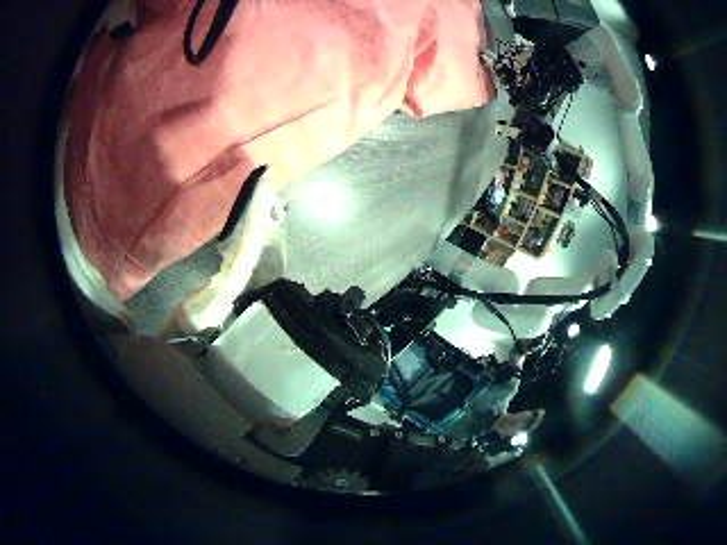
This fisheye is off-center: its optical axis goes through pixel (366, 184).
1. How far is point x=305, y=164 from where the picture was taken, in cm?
10.1
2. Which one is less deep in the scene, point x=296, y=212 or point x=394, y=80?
point x=394, y=80
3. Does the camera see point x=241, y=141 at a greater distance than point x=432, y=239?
No.
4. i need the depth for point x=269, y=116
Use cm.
7.9
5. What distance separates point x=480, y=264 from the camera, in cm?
37.9
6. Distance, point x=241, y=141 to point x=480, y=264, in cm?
53.5
